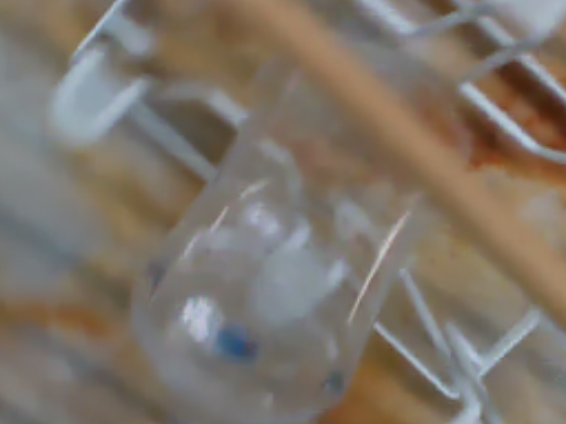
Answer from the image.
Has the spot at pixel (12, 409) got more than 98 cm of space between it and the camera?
No.

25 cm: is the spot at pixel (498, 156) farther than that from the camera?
Yes.

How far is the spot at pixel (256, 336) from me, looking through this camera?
30.4 cm.

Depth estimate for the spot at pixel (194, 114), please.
45.5 cm.

